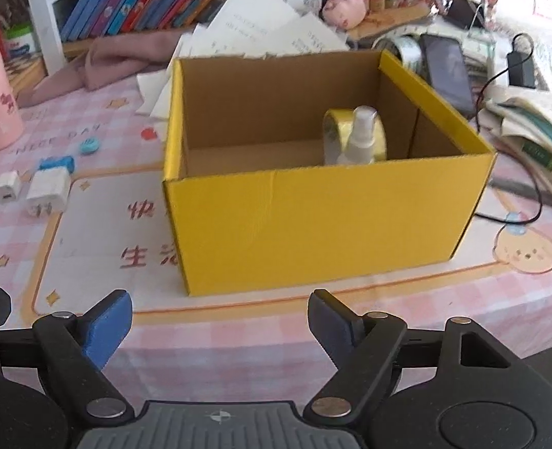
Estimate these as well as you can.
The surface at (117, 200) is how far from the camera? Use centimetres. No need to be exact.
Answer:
About 38 centimetres.
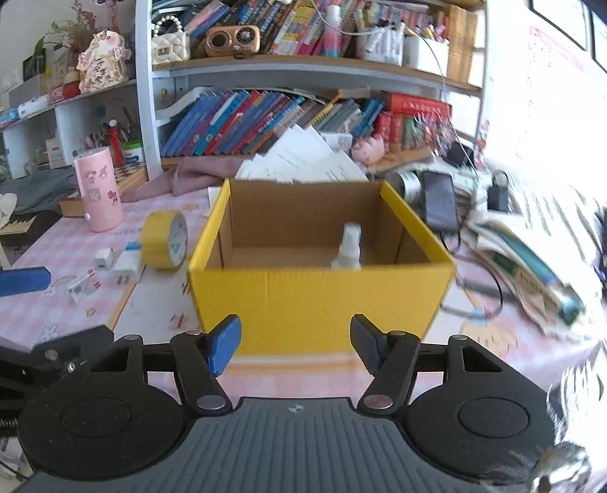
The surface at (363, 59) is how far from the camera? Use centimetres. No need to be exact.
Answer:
About 57 centimetres.
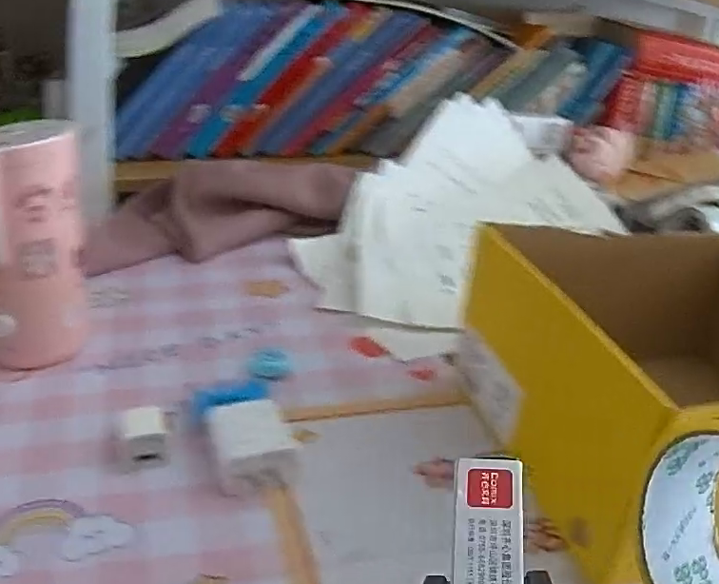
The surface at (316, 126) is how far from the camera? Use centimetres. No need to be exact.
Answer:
About 84 centimetres.
